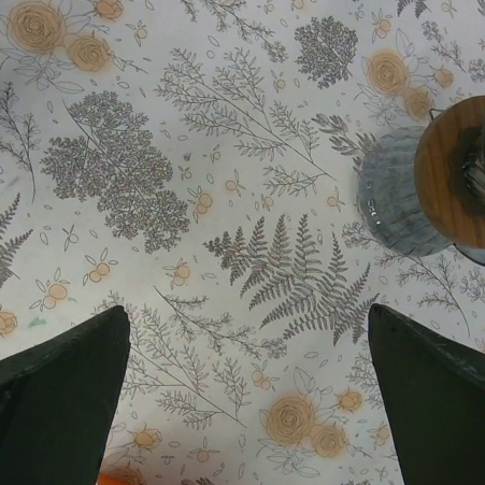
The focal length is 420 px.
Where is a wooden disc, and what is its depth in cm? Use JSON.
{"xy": [466, 220], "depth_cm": 26.7}
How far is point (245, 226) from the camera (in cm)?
34.7
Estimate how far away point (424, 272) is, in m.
0.382
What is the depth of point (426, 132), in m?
0.270
